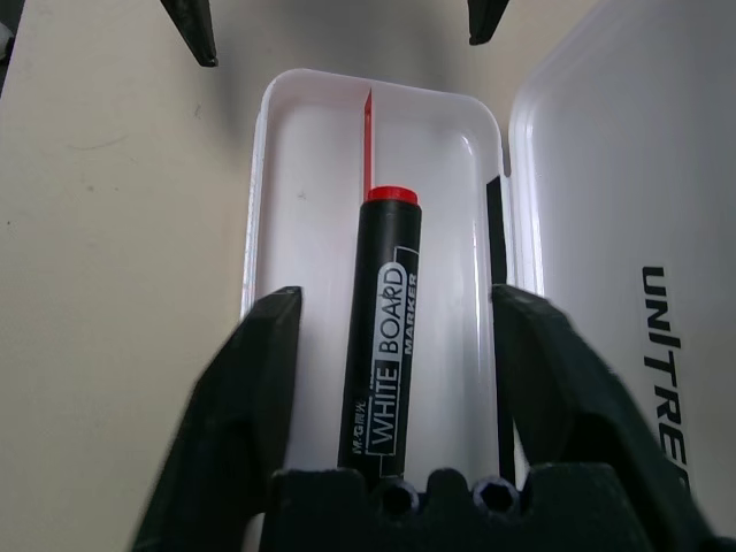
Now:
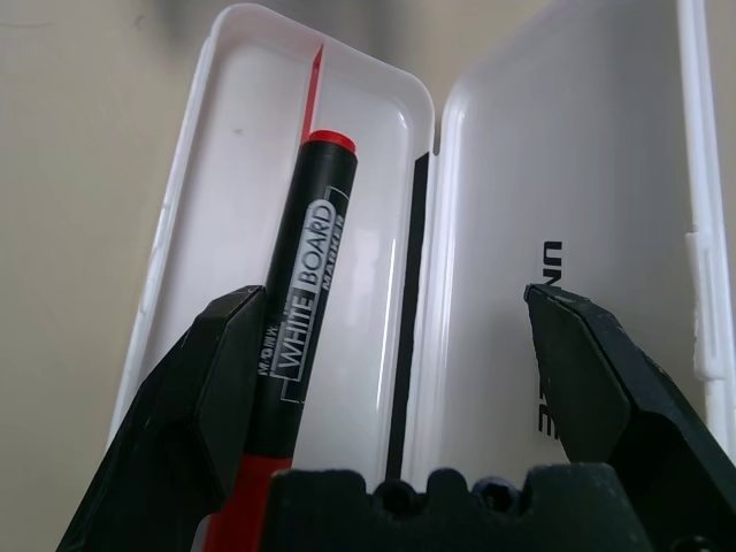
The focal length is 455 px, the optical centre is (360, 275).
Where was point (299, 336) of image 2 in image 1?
[388, 409]
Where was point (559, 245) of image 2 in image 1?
[660, 271]
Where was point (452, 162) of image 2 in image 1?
[527, 181]
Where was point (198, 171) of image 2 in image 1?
[271, 244]
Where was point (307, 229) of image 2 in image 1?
[381, 296]
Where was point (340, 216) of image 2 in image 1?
[412, 274]
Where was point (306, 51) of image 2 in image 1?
[356, 98]
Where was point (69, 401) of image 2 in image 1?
hidden
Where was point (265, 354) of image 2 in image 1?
[357, 432]
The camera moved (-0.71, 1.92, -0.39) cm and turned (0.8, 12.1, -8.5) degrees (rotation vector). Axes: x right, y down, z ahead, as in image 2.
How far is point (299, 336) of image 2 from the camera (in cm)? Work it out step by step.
In image 1: (388, 409)
Lens distortion: small
Corrected for the turn = (388, 409) rotated by (-0.8, -12.1, 8.5) degrees = (270, 413)
Shift in y = 413 - 336 = 77 px
Pixels from centre = 413 - 275 = 138 px
Depth = (focal length * move down - pixels from centre * move ahead) / shift = (455 * 1.92 - 138 * (-0.39)) / 77 = (873.6 - (-53.82)) / 77 = 927.42 / 77 = 12.0 cm
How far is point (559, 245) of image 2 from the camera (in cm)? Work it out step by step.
In image 1: (660, 271)
Lens distortion: small
Corrected for the turn = (660, 271) rotated by (-0.8, -12.1, 8.5) degrees = (535, 311)
Shift in y = 311 - 245 = 66 px
Pixels from centre = 311 - 275 = 36 px
Depth = (focal length * move down - pixels from centre * move ahead) / shift = (455 * 1.92 - 36 * (-0.39)) / 66 = (873.6 - (-14.04)) / 66 = 887.64 / 66 = 13.4 cm
